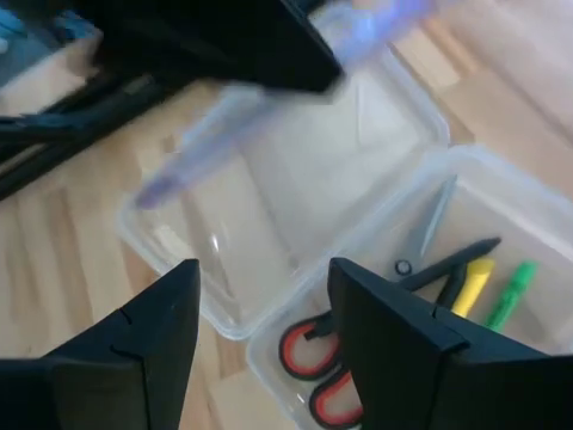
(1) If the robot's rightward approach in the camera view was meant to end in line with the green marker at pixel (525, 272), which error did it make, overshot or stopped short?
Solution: Stopped short
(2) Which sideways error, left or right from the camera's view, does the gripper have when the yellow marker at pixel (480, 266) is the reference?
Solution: Left
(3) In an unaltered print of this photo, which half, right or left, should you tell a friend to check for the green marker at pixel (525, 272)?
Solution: Right
